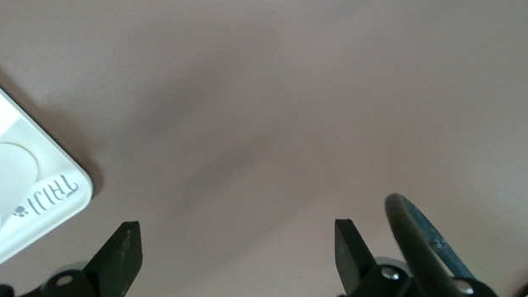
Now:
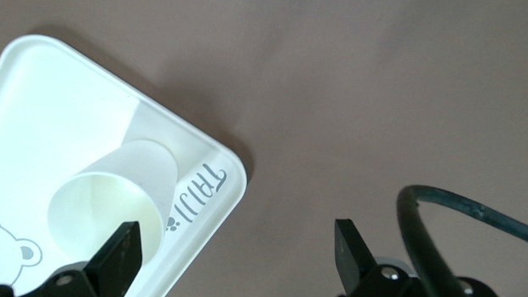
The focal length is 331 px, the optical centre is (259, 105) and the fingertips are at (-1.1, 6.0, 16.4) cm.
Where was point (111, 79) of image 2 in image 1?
out of view
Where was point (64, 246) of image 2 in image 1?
out of view
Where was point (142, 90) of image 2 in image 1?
[25, 109]
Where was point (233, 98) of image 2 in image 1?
[99, 135]
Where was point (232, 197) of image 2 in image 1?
[76, 205]
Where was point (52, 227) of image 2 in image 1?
out of view
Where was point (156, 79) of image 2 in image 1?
[39, 104]
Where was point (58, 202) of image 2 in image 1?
out of view
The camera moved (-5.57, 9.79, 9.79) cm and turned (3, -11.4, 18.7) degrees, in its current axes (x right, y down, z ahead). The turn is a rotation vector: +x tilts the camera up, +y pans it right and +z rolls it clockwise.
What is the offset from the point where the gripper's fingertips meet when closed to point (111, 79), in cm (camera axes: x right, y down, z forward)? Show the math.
In image 1: out of view, so can't triangulate
Estimated depth ≈ 25.9 cm
Right of the camera = (x − centre x) × depth ÷ focal length = (111 − 259) × 25.9 ÷ 331 = -11.6 cm
Down from the camera = (y − centre y) × depth ÷ focal length = (79 − 105) × 25.9 ÷ 331 = -2.0 cm
From the fingertips = (right, down, depth) − fingertips = (-11.6, -2.0, 25.9) − (-1.1, 6.0, 16.4) = (-10.5, -8.0, 9.5) cm
Between the fingers? no
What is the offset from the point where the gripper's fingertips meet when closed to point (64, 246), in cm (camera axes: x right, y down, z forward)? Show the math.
In image 1: out of view, so can't triangulate
Estimated depth ≈ 21.3 cm
Right of the camera ≈ -12.7 cm
Down from the camera ≈ 9.2 cm
From the fingertips = (right, down, depth) − fingertips = (-12.7, 9.2, 21.3) − (-1.1, 6.0, 16.4) = (-11.6, 3.2, 4.9) cm
Between the fingers? no
